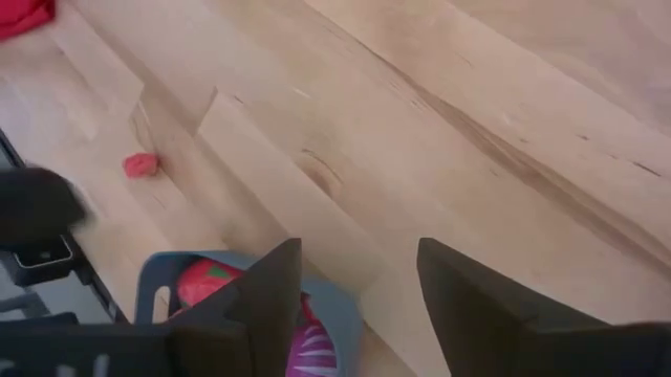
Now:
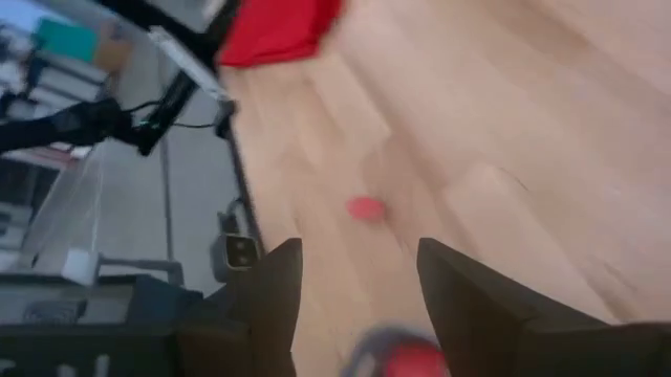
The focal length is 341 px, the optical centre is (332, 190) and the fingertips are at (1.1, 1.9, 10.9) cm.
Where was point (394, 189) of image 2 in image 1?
[162, 139]
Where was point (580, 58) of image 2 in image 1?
out of view
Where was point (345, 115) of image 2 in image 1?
[103, 80]
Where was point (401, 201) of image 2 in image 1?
[170, 149]
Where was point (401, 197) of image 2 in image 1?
[169, 145]
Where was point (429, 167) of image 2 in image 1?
[182, 110]
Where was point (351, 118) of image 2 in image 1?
[108, 81]
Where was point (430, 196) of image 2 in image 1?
[190, 138]
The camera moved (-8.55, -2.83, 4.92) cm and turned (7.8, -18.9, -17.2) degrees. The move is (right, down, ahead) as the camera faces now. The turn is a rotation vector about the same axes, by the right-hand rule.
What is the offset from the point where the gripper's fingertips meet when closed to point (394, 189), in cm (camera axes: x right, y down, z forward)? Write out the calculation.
In image 1: (162, 139)
Lens distortion: small
Corrected for the turn = (162, 139) rotated by (-7.8, 18.9, 17.2) degrees = (300, 161)
Disparity in x = 300 - 394 = -94 px
Pixels from centre = 300 - 332 = -32 px
Depth = (focal length × move right - pixels from centre × move ahead) / disparity = (341 × (-8.55) - (-32) × 4.92) / (-94) = (-2915.55 - (-157.44)) / (-94) = -2758.11 / (-94) = 29.3 cm
Right of the camera = (x - centre x) × depth / focal length = (394 - 332) × 29.3 / 341 = 5.3 cm
Down from the camera = (y - centre y) × depth / focal length = (189 - 190) × 29.3 / 341 = -0.1 cm
From the fingertips = (right, down, depth) - fingertips = (5.3, -0.1, 29.3) - (1.1, 1.9, 10.9) = (4.2, -2.0, 18.4) cm
Is that point where the fingertips would close? no
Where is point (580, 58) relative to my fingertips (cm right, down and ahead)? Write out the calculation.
In image 1: out of view, so can't triangulate
Depth by eye ≈ 21.8 cm
Right of the camera ≈ 16.1 cm
Down from the camera ≈ -8.6 cm
From the fingertips = (right, down, depth) - fingertips = (16.1, -8.6, 21.8) - (1.1, 1.9, 10.9) = (15.0, -10.5, 10.9) cm
Is that point where the fingertips would close? no
